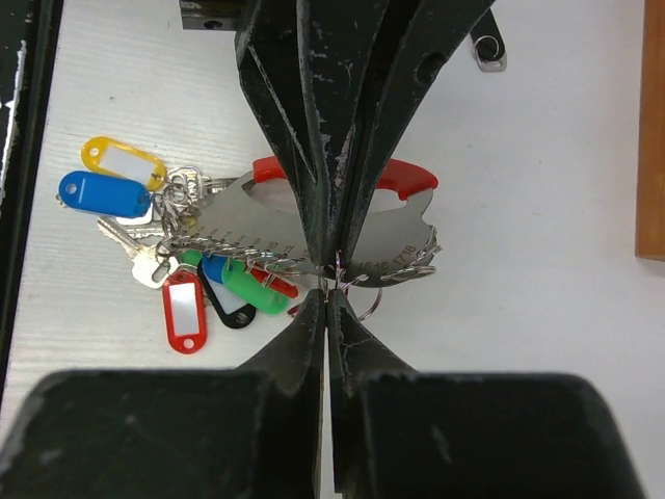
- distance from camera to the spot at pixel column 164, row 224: 9.4 inches
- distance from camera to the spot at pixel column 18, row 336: 8.7 inches
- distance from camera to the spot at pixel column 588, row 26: 12.3 inches
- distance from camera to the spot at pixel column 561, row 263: 11.6 inches
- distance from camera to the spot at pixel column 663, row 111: 11.8 inches
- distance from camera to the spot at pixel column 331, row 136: 4.4 inches
